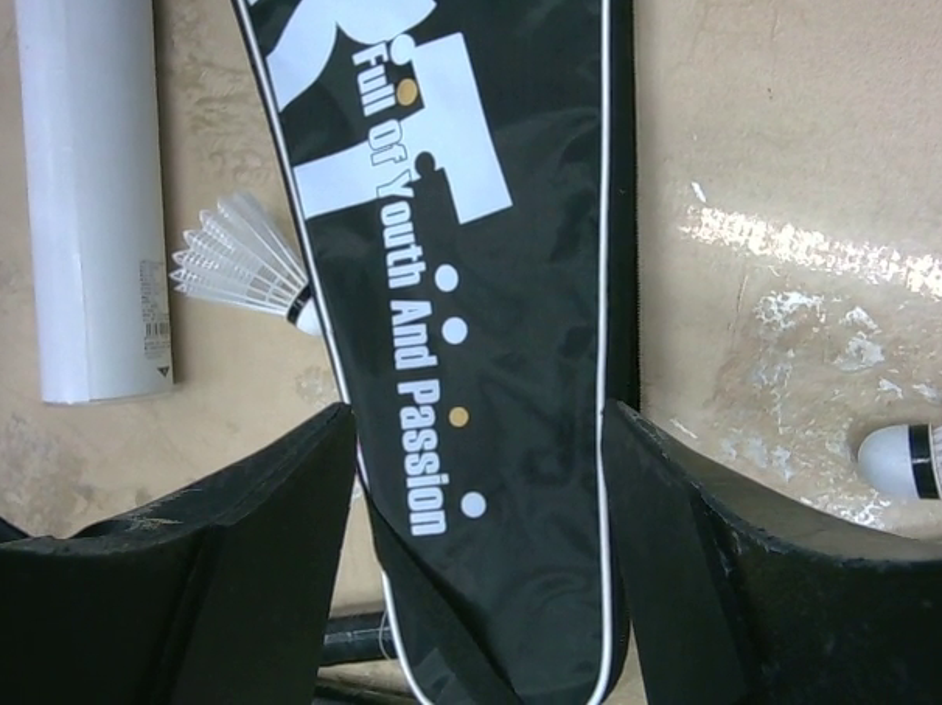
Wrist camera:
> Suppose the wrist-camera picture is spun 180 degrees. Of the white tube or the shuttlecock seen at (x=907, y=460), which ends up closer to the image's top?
The shuttlecock.
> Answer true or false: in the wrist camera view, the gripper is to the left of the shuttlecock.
True.
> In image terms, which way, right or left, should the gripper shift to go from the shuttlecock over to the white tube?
Left.
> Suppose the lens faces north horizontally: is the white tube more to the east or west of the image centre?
West.
